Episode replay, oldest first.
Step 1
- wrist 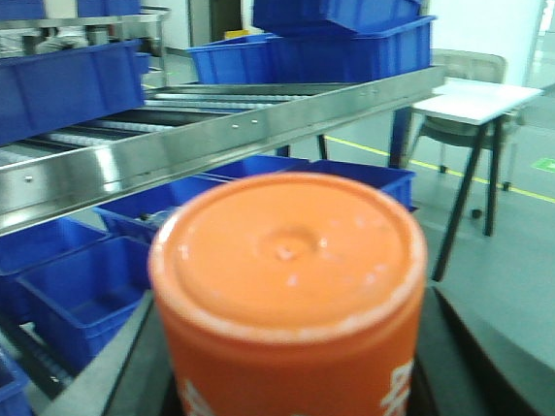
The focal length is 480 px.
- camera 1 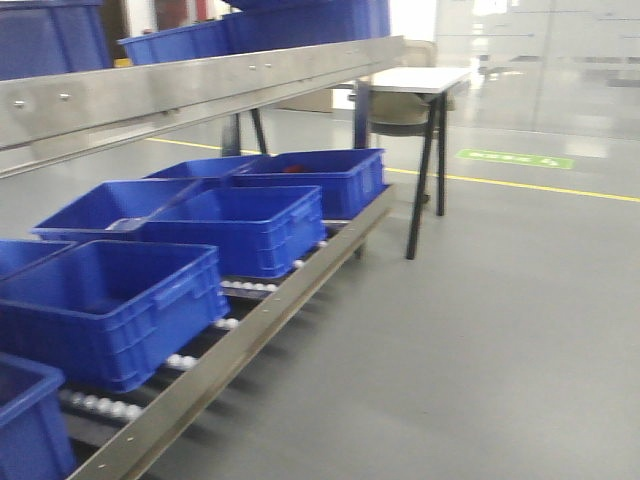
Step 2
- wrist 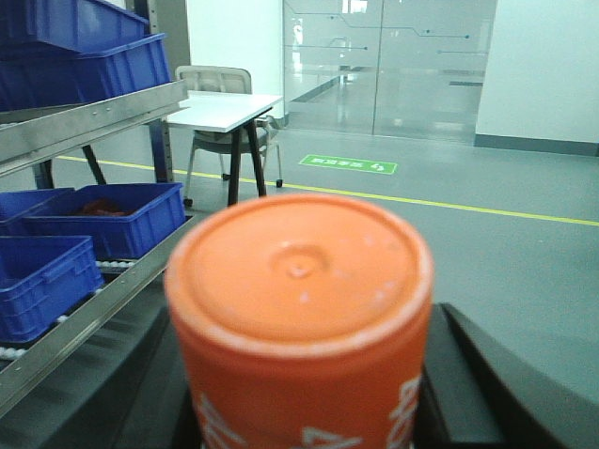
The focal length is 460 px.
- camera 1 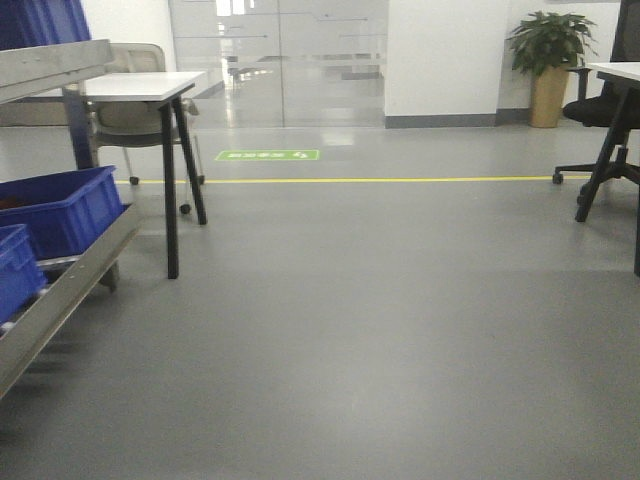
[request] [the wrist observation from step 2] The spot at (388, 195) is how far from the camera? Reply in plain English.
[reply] Looks like 333.3 centimeters.
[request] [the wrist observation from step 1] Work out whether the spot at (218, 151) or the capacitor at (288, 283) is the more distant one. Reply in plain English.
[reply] I think the spot at (218, 151).
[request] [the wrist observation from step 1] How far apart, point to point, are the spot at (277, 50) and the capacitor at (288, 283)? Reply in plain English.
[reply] Around 142.3 centimeters, point to point.
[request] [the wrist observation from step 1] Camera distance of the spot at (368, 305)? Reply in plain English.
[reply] It's roughly 7.1 centimeters from the lens.
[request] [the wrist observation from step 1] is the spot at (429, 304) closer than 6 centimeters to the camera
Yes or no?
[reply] No.
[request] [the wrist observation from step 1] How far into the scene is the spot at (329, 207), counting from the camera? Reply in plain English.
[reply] Depth: 8.9 centimeters.
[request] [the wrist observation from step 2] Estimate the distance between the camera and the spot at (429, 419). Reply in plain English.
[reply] Estimated at 8.1 centimeters.
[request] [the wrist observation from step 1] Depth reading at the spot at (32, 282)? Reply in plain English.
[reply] 147.7 centimeters from the camera.
